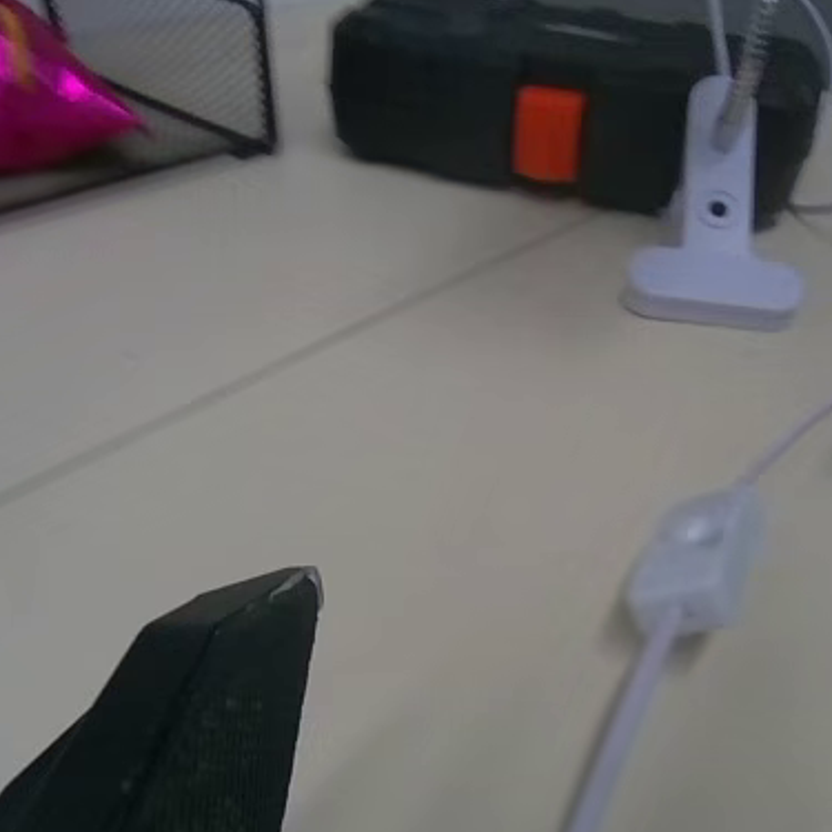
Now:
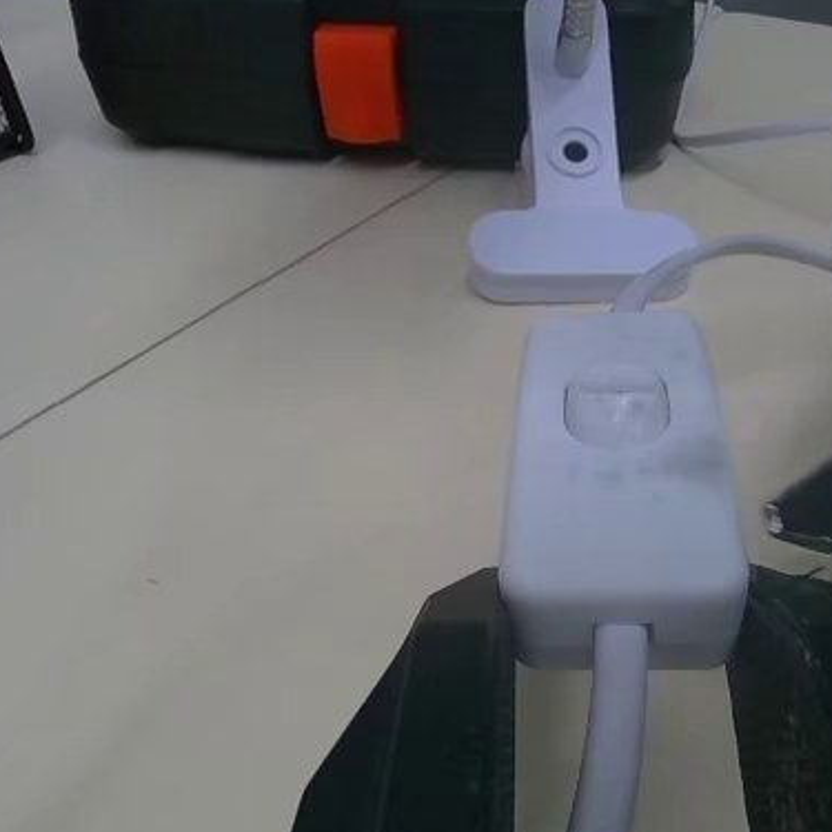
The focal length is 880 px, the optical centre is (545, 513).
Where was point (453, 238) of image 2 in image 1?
[608, 264]
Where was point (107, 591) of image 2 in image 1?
[366, 477]
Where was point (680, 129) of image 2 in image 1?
[795, 199]
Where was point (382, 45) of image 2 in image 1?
[573, 107]
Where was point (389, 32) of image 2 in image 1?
[580, 98]
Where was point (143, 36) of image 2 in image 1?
[383, 77]
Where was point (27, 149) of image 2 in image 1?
[271, 151]
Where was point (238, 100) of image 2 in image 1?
[447, 135]
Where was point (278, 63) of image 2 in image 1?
[486, 110]
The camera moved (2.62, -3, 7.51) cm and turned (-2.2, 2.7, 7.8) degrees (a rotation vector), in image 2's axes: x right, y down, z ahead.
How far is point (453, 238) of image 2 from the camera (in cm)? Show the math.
Match in image 1: (608, 264)
Lens distortion: small
Without the rotation = (608, 264) rotated by (2.2, -2.7, -7.8) degrees = (530, 224)
Shift in x = 530 - 453 = 77 px
Pixels from centre = 530 - 545 = -15 px
Depth = (focal length · move right - pixels from centre · move ahead) / shift = (880 · 2.62 - (-15) · 7.51) / 77 = (2305.6 - (-112.65)) / 77 = 2418.25 / 77 = 31.4 cm
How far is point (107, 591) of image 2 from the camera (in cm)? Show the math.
Match in image 1: (366, 477)
Lens distortion: small
Without the rotation = (366, 477) rotated by (2.2, -2.7, -7.8) degrees = (317, 470)
Shift in x = 317 - 107 = 210 px
Pixels from centre = 317 - 545 = -228 px
Depth = (focal length · move right - pixels from centre · move ahead) / shift = (880 · 2.62 - (-228) · 7.51) / 210 = (2305.6 - (-1712.28)) / 210 = 4017.88 / 210 = 19.1 cm
